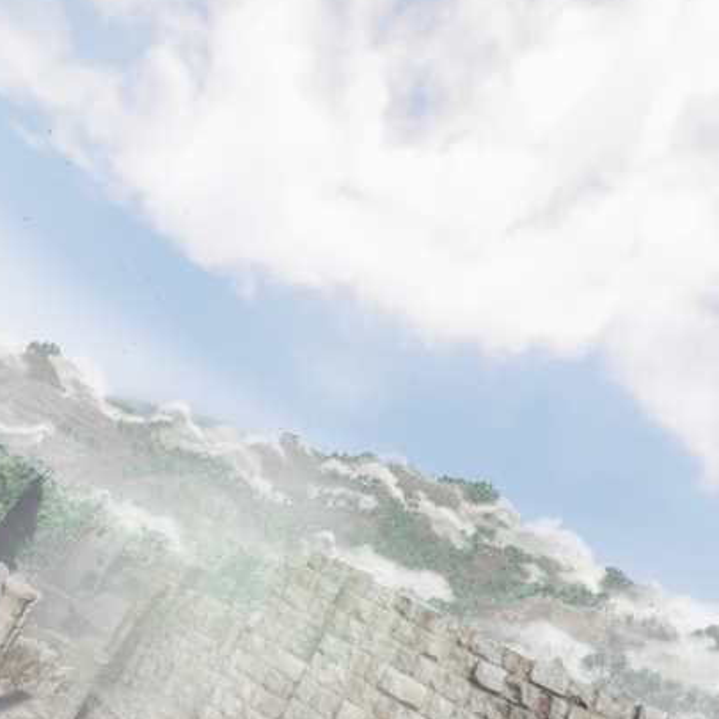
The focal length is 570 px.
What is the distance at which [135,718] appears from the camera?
54.7 feet

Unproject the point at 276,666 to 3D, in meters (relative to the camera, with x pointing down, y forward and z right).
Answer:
(5.49, 9.33, -1.50)

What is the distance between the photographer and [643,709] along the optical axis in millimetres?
8120

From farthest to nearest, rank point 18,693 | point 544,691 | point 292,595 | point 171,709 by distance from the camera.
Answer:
point 171,709
point 18,693
point 292,595
point 544,691

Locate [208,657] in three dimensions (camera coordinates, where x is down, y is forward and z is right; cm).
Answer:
(1112, 1934, -561)

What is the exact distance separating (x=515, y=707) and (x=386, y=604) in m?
2.61

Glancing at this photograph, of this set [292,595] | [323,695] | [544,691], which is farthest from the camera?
[292,595]

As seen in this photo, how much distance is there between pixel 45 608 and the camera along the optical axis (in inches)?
2356

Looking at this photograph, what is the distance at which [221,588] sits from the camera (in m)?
67.6

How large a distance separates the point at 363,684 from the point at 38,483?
2802cm

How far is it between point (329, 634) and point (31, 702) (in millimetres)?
12000

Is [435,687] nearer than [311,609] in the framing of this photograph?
Yes

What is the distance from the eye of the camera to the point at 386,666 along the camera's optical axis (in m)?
9.28

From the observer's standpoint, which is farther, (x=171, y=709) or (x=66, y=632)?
(x=66, y=632)

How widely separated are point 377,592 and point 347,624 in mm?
793

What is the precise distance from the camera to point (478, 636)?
9264 millimetres

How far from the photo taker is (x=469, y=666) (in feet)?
29.6

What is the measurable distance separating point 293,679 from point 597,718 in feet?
15.8

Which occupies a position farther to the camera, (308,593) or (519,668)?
(308,593)

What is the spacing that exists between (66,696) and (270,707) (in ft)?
31.3

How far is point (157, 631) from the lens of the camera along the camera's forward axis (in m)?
20.3

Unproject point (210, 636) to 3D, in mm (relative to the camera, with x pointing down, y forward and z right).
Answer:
(10758, 20225, -5771)

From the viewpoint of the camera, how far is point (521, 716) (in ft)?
27.8
